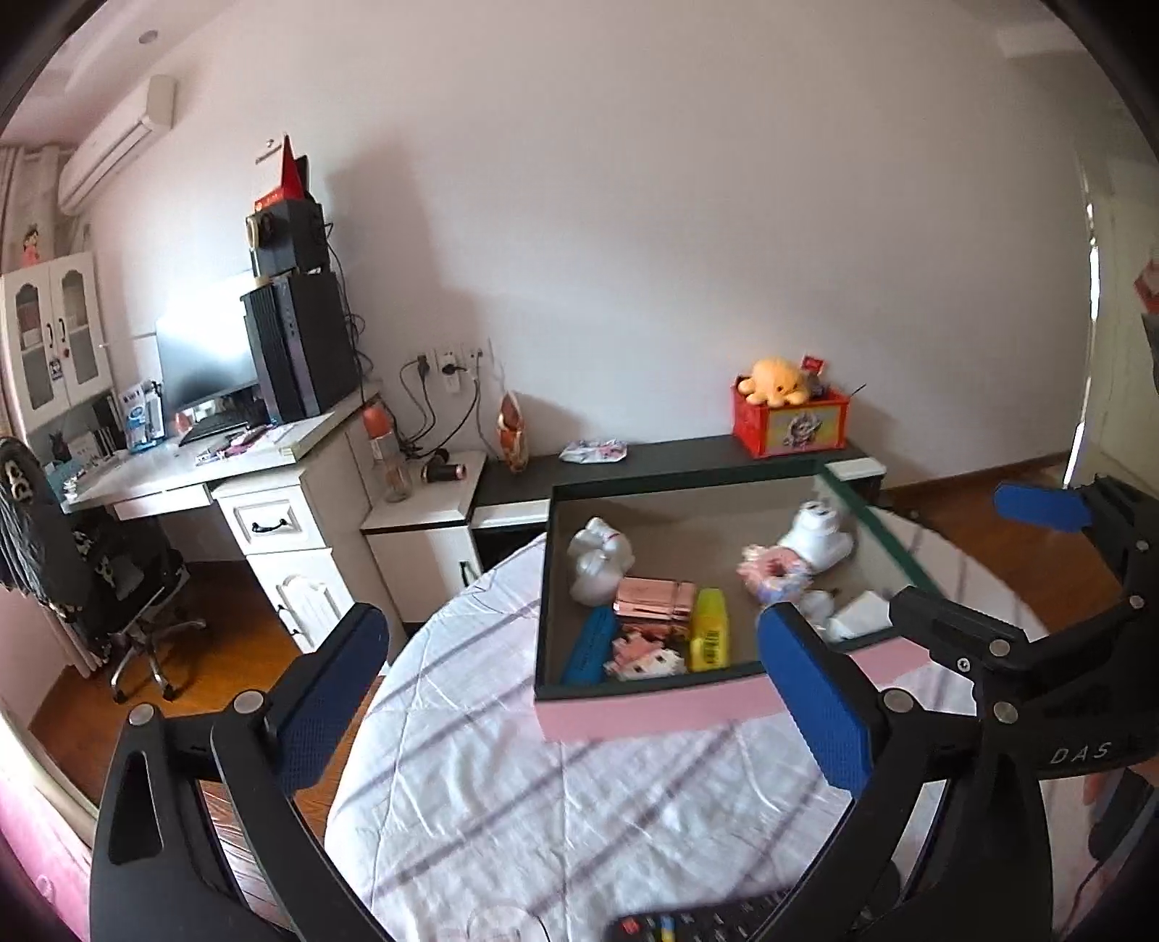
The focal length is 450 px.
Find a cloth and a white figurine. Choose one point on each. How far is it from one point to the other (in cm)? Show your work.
Cloth: pixel (580, 798), depth ≈ 20.6 cm
White figurine: pixel (598, 562), depth ≈ 32.7 cm
Offset in the image plane ≈ 11.9 cm
Depth offset = 32.7 - 20.6 = 12.1 cm
Straight-line distance = sqrt(offset in the image plane^2 + depth offset^2) = sqrt(11.9^2 + 12.1^2) = 17.0 cm
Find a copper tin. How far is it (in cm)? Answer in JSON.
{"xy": [653, 598], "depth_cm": 29.0}
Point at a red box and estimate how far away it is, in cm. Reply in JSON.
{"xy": [790, 428], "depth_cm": 117.5}
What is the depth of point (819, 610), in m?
0.280
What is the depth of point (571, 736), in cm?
24.0
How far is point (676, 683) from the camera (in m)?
0.219
